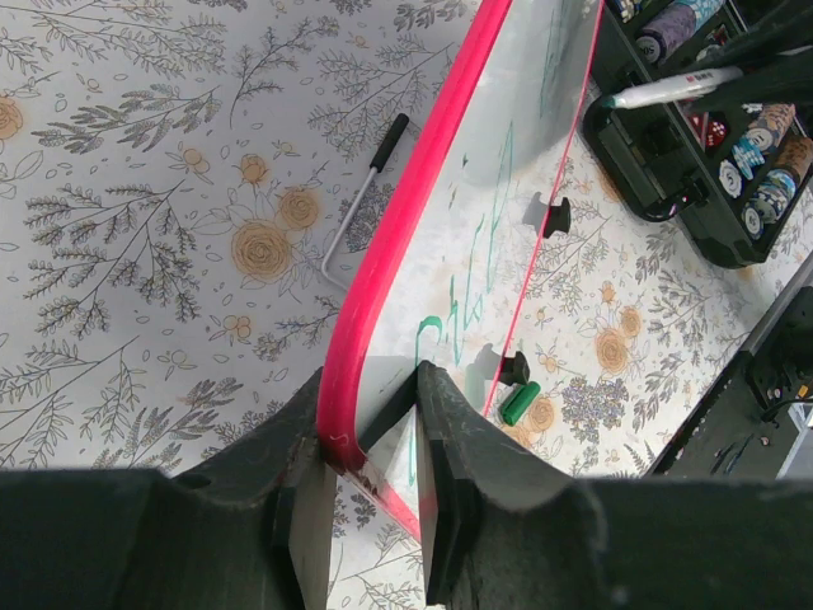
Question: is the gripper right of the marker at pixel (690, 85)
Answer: No.

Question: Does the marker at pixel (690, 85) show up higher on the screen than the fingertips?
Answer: Yes.

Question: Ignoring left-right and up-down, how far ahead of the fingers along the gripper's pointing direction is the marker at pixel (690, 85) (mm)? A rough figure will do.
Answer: Roughly 159 millimetres.

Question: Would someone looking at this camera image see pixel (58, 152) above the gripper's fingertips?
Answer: Yes.

